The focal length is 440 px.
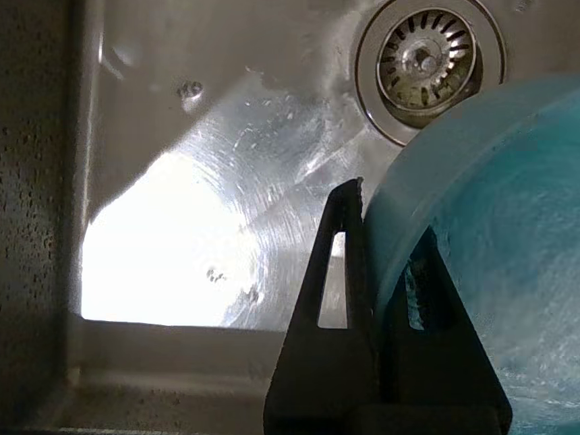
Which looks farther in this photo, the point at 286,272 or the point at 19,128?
the point at 286,272

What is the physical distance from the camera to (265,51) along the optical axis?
0.31 metres

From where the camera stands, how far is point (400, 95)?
32.8 centimetres

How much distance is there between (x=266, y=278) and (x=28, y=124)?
187mm

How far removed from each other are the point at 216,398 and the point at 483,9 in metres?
0.36

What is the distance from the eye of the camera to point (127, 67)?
301mm

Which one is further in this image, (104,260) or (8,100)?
(104,260)

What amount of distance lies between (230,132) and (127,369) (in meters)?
0.20

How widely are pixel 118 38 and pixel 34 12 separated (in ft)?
0.20

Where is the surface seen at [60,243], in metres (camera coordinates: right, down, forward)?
(-0.157, 0.018, 0.313)

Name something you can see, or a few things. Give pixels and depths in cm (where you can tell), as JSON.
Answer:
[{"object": "drain strainer", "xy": [426, 52], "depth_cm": 32.2}, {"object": "blue bowl", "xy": [564, 271]}]

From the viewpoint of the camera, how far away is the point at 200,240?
335 millimetres

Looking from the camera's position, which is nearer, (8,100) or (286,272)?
(8,100)

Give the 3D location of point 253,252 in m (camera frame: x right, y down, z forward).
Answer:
(-0.027, 0.027, 0.343)

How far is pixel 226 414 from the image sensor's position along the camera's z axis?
1.112 ft

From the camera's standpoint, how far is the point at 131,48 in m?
0.30

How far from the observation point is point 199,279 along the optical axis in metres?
0.34

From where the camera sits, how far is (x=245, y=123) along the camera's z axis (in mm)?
319
